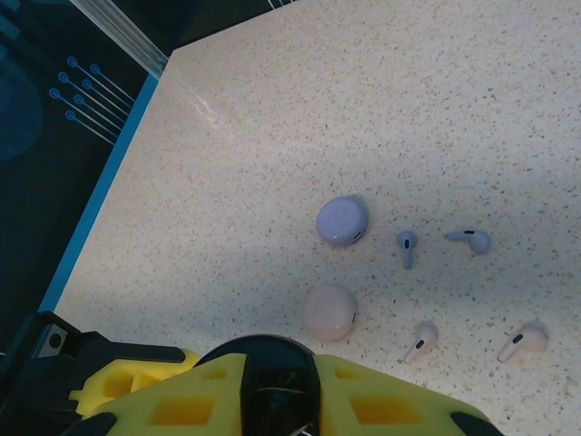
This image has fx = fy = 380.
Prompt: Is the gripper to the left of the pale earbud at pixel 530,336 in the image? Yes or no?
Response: yes

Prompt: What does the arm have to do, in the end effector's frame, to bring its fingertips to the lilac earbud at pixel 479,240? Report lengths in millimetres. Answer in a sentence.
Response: In the end effector's own frame, reaching the lilac earbud at pixel 479,240 takes a move of 155 millimetres to the right, 59 millimetres down and 188 millimetres forward.

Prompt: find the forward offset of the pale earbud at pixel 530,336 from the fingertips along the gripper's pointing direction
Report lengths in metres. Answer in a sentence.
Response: Along the tool axis, the pale earbud at pixel 530,336 sits beyond the tool tip by 0.124 metres.

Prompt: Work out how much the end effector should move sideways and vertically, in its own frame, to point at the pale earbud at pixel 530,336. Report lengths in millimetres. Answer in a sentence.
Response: The alignment correction needed for the pale earbud at pixel 530,336 in the gripper's frame is 167 millimetres to the right and 98 millimetres down.

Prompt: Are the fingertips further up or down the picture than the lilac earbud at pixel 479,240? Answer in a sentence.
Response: The fingertips are further down in the picture.

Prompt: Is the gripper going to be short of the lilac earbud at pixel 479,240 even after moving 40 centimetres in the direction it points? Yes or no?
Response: no

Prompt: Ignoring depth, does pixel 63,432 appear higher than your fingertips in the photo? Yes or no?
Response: No.

